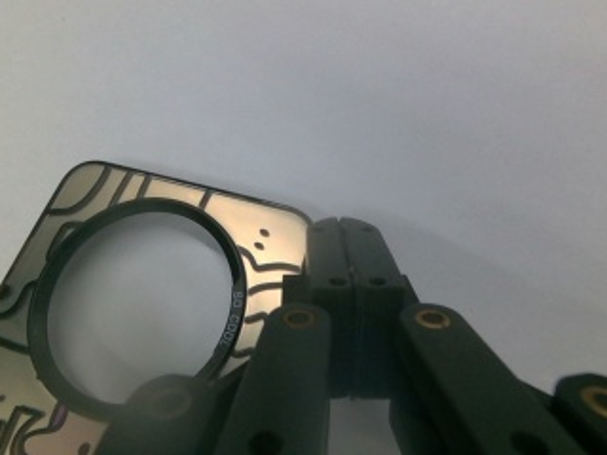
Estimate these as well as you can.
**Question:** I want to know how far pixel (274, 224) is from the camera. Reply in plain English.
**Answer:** Seen from the camera, pixel (274, 224) lies at a depth of 11.0 centimetres.

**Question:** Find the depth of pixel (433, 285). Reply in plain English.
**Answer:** Along the camera's viewing axis, pixel (433, 285) is 11.1 centimetres out.

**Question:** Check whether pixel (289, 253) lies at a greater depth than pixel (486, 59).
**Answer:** No

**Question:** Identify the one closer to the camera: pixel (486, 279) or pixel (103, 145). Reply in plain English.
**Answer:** Looking at pixel (486, 279) and pixel (103, 145), the camera sits closer to pixel (486, 279).

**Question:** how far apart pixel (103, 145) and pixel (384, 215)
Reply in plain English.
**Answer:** The segment joining pixel (103, 145) and pixel (384, 215) has a length of 9.6 centimetres.

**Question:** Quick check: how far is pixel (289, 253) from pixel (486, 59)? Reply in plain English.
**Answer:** The segment joining pixel (289, 253) and pixel (486, 59) has a length of 9.4 centimetres.

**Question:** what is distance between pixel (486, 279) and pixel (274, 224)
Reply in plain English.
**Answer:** The 3D distance between pixel (486, 279) and pixel (274, 224) comes to 5.9 centimetres.

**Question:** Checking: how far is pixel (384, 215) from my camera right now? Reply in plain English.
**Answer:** Pixel (384, 215) appears at a camera distance of 12.0 centimetres.

